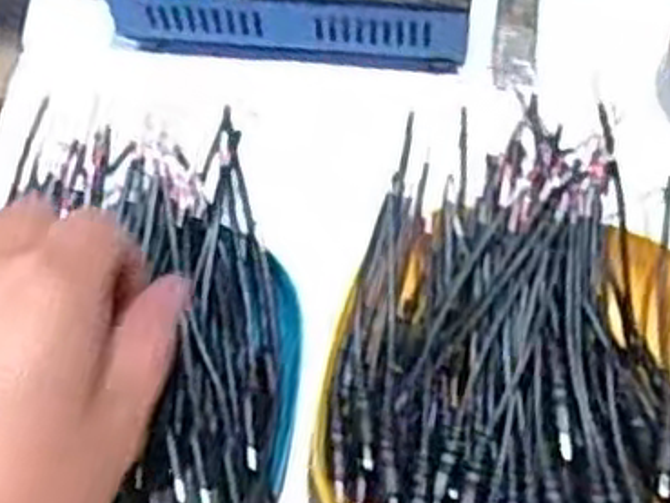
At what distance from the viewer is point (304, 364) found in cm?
41.4

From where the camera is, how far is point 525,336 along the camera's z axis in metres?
0.40

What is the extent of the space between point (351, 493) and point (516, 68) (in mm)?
204

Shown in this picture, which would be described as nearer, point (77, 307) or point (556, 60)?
point (77, 307)

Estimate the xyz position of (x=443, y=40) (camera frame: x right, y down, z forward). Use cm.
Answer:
(4.6, -8.8, 48.8)

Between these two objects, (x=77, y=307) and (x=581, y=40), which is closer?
(x=77, y=307)

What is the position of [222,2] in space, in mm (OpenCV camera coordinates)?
(-45, -100, 475)

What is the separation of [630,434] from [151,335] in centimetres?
16.4

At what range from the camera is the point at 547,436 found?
1.275ft

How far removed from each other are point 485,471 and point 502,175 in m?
0.11

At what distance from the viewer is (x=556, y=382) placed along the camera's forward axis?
396 millimetres

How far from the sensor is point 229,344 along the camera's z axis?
0.41m

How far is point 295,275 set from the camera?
16.68 inches

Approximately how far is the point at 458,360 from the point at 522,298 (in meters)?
0.03

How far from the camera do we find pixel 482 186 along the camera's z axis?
16.94 inches

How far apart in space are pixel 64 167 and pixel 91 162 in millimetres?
12

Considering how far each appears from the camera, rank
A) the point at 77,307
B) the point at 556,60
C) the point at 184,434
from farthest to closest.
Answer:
the point at 556,60 → the point at 184,434 → the point at 77,307

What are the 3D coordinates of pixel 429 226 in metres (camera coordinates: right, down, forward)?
(0.034, -0.009, 0.427)

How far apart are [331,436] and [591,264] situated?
0.356 feet

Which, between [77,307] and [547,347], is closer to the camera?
[77,307]

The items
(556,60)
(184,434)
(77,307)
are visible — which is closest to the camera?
(77,307)

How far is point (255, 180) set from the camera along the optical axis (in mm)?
436

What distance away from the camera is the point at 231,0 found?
0.47m
